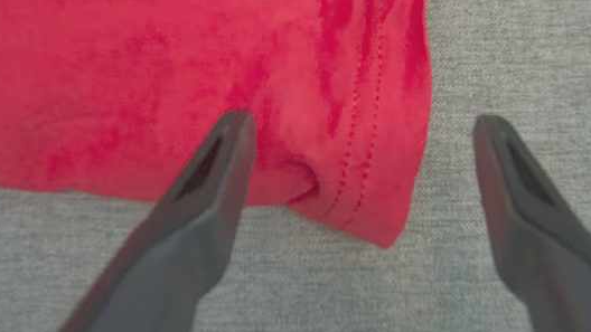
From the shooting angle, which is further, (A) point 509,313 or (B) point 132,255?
(A) point 509,313

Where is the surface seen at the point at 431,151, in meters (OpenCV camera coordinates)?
(0.036, -0.004, 0.144)

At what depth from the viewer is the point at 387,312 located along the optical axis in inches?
5.71

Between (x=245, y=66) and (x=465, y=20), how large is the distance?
0.061 metres

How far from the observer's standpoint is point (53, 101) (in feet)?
0.471

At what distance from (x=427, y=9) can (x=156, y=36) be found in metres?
0.073

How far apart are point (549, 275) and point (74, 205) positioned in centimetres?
11.9

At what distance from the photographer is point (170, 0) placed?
0.462ft

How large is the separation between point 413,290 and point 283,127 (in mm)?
53

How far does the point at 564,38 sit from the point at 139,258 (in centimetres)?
12.4

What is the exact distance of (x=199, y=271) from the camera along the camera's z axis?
0.273ft

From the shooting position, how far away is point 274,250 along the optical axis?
14.7 centimetres

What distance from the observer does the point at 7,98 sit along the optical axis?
14.5 centimetres

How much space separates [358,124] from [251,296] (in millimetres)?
53

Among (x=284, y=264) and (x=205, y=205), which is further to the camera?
(x=284, y=264)

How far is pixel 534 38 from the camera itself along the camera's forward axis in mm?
143

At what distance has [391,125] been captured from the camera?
129 millimetres

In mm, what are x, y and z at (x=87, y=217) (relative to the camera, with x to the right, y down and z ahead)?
(-54, 13, 151)

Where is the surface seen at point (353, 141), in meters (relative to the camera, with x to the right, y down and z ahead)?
(0.014, -0.006, 0.130)

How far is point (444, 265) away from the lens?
0.471ft

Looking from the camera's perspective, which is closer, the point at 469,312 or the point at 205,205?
the point at 205,205
